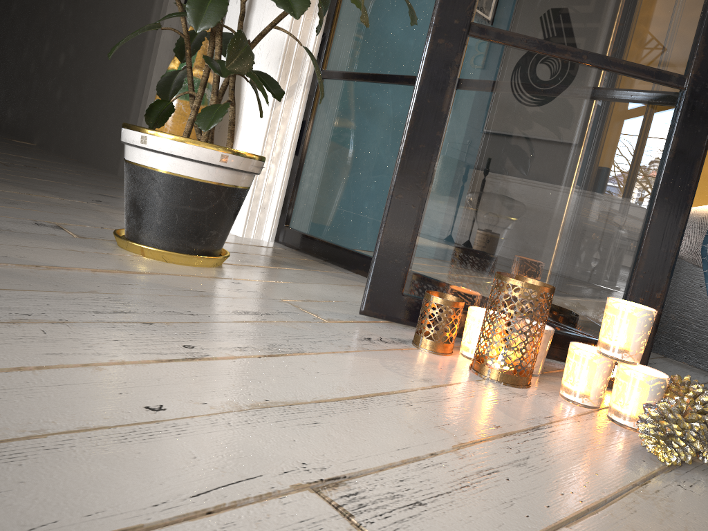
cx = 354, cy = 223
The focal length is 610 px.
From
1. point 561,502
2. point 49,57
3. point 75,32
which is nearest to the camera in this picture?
point 561,502

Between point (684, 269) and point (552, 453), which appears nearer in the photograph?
point (552, 453)

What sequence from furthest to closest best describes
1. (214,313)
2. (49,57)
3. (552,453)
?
(49,57), (214,313), (552,453)

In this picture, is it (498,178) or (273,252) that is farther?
(273,252)

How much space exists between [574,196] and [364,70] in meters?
0.98

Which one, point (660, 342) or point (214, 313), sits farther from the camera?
point (660, 342)

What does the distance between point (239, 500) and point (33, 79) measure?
4941 mm

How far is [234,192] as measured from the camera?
4.87 ft

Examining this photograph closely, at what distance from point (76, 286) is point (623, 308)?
94cm

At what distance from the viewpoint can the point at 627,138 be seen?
1.32 m

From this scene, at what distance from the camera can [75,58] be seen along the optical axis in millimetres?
4128

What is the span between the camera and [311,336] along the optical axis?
110 cm

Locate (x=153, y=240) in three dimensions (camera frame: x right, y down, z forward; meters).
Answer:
(-0.47, 0.04, 1.44)

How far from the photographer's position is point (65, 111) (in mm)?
4137

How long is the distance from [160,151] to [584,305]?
1.00m

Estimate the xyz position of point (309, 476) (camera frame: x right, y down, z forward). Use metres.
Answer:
(-0.04, 0.25, 0.59)

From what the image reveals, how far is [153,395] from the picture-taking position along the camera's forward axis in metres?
0.70

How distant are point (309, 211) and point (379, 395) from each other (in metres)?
1.34

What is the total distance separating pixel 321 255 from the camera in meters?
2.09

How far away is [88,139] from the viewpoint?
150 inches

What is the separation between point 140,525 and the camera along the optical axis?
0.46 meters

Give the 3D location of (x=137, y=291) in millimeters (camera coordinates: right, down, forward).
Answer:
(-402, 126, 1138)

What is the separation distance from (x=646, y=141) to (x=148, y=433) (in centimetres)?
116
